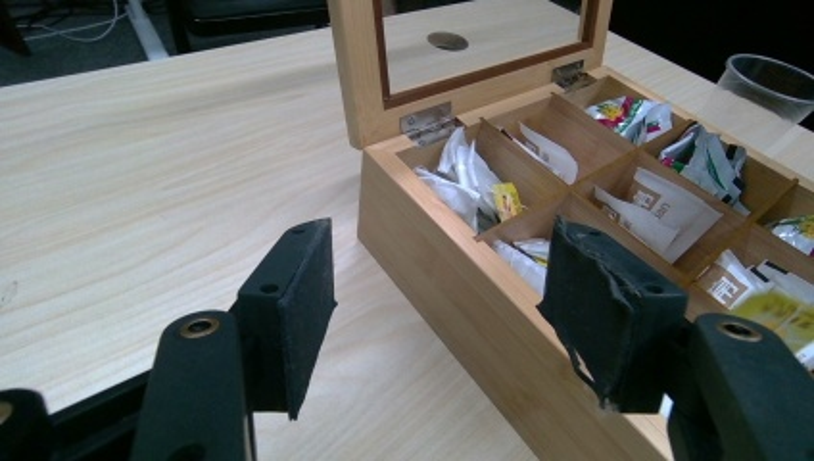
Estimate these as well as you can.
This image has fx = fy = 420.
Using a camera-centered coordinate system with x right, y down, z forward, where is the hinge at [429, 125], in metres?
(0.013, -0.061, 0.243)

